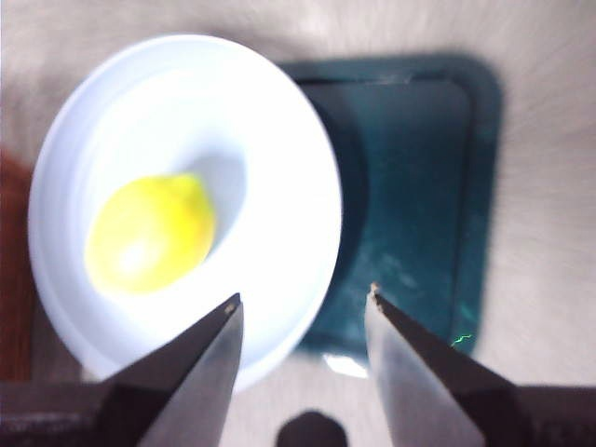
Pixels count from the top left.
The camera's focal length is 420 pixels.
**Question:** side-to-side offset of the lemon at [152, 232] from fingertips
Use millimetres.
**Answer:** left 73

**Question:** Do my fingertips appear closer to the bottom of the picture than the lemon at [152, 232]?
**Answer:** yes

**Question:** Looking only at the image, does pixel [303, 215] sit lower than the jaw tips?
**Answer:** no

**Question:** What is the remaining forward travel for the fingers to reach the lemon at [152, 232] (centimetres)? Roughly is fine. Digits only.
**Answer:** 8

